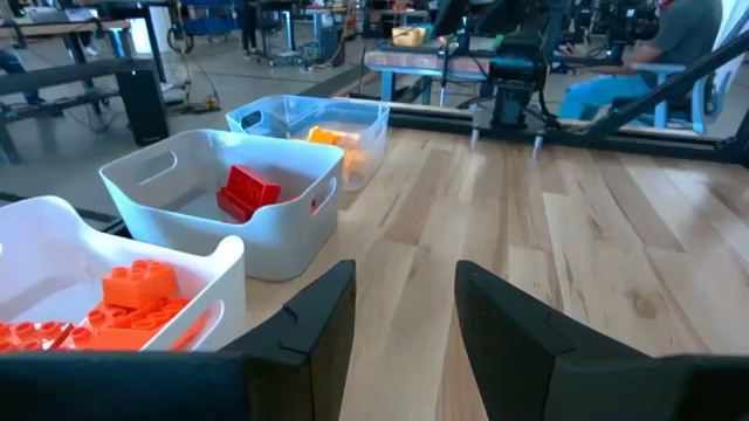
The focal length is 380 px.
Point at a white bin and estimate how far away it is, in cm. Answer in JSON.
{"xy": [165, 180], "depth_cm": 39.9}
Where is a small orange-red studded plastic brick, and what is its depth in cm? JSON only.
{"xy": [138, 284], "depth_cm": 24.8}
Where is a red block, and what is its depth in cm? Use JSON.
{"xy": [251, 192], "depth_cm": 38.1}
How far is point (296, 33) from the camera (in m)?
4.976
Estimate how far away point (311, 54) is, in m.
4.816
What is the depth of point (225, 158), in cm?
43.1
